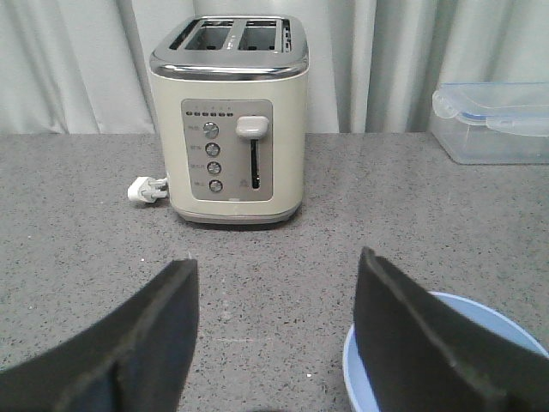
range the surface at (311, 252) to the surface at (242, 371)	148 mm
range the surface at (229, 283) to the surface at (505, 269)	269 mm
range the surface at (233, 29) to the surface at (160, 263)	277 mm
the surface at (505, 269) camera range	415 mm
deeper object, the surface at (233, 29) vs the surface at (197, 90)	The surface at (233, 29)
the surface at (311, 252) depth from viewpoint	435 mm
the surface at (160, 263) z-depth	423 mm
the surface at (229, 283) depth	398 mm
